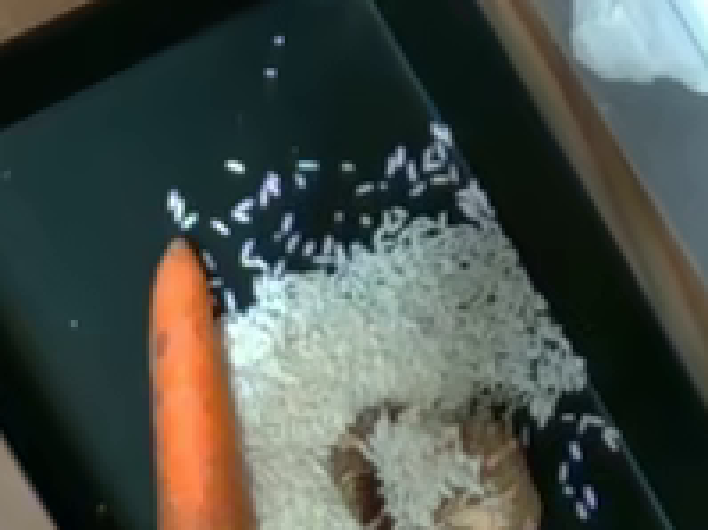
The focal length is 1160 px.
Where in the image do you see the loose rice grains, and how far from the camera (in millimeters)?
(361, 321), 367 millimeters

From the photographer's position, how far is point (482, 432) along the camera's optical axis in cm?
35.0

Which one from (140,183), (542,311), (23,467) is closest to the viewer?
(23,467)

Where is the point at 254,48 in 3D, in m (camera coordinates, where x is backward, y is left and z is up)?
(-0.374, 0.033, 0.068)

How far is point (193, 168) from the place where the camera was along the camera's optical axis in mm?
360

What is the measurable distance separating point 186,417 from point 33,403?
4.8cm

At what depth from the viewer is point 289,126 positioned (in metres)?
0.373

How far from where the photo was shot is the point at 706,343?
408mm

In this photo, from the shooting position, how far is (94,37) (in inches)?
13.26

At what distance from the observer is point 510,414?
376 mm

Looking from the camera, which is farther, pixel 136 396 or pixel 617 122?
pixel 617 122

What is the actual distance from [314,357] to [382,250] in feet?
0.138

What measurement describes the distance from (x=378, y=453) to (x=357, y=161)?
96 millimetres

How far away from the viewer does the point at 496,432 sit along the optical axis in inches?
13.85

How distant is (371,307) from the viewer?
0.369 metres

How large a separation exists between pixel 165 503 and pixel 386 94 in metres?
0.152

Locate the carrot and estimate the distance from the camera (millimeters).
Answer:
(201, 521), 318 millimeters

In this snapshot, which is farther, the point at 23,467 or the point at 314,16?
the point at 314,16

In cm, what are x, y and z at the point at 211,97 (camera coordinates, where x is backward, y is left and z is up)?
(-36.6, 4.5, 5.2)
